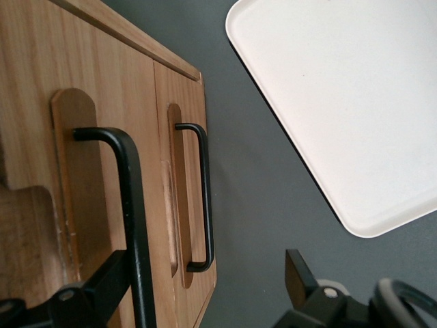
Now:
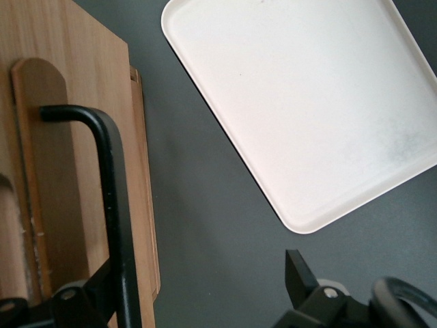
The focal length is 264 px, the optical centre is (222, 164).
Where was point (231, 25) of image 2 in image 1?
[295, 25]
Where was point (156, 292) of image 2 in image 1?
[213, 285]
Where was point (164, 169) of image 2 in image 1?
[224, 168]
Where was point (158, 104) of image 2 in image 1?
[219, 105]
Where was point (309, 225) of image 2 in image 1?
[371, 229]
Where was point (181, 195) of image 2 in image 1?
[240, 194]
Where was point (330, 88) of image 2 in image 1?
[401, 88]
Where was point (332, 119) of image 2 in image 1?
[401, 121]
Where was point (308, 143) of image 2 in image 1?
[374, 145]
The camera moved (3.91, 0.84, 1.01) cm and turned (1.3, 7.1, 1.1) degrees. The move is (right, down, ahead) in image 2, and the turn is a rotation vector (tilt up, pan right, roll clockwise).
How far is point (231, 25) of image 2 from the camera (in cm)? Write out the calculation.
Match in image 1: (295, 25)
Lens distortion: small
Without the rotation = (295, 25) rotated by (-1.3, -7.1, -1.1) degrees = (258, 35)
Shift in x = 258 − 231 = 27 px
Pixels from centre = 258 − 222 = 36 px
Depth = (focal length × move right − pixels from centre × move ahead) / shift = (264 × 3.91 − 36 × 1.01) / 27 = (1032.24 − 36.36) / 27 = 995.88 / 27 = 36.9 cm
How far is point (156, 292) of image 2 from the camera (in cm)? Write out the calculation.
Match in image 1: (213, 285)
Lens distortion: small
Without the rotation = (213, 285) rotated by (-1.3, -7.1, -1.1) degrees = (182, 294)
Shift in x = 182 − 156 = 26 px
Pixels from centre = 182 − 222 = -40 px
Depth = (focal length × move right − pixels from centre × move ahead) / shift = (264 × 3.91 − (-40) × 1.01) / 26 = (1032.24 − (-40.4)) / 26 = 1072.64 / 26 = 41.3 cm
